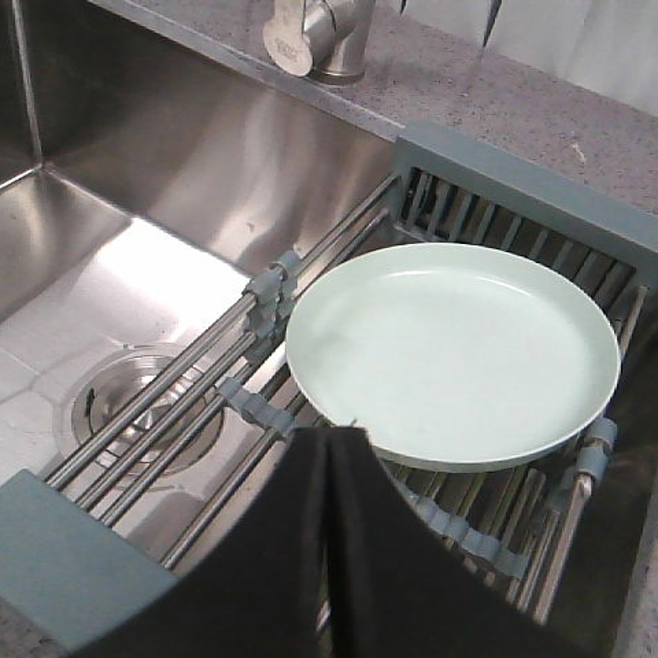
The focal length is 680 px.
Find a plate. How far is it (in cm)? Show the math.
Pixel: (454, 350)
Edges: (287, 357), (618, 357)
Apparent span = 618 - 287 = 331 px
True span: about 16.6 cm
Distance = focal length * true span / apparent span = 680 * 16.6 / 331 = 34.1 cm
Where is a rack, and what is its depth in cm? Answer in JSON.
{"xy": [58, 555], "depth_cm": 20.4}
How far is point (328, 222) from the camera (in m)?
0.524
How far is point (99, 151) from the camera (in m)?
0.614
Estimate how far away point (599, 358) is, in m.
0.351
